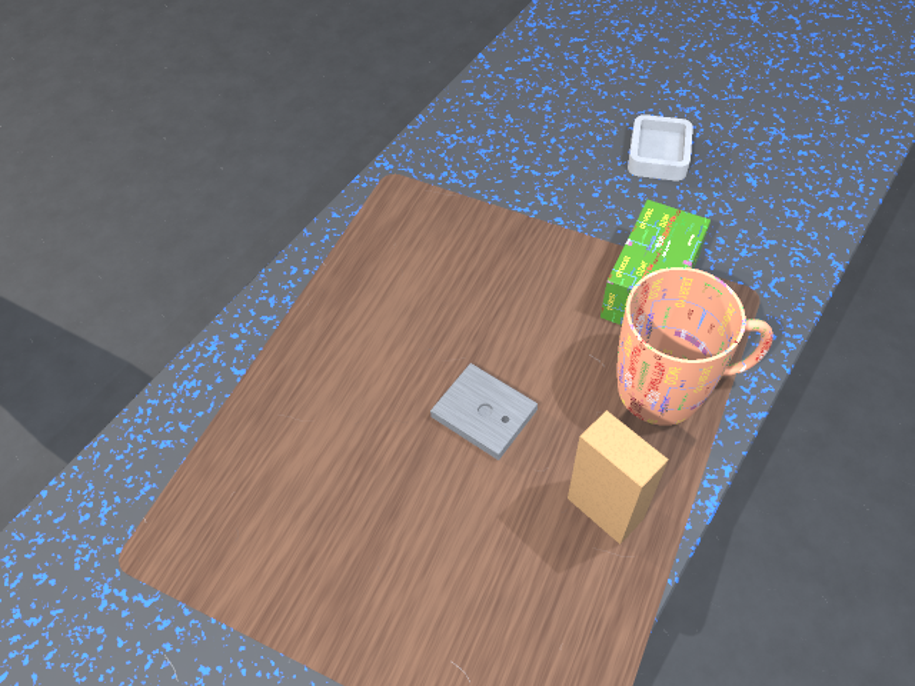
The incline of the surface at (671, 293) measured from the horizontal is 89 degrees.
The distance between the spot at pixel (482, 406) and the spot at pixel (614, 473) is 0.181m.
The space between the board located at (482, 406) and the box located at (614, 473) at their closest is 0.070m.
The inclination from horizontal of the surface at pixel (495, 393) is 0 degrees.
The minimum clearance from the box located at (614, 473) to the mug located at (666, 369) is 0.067m.
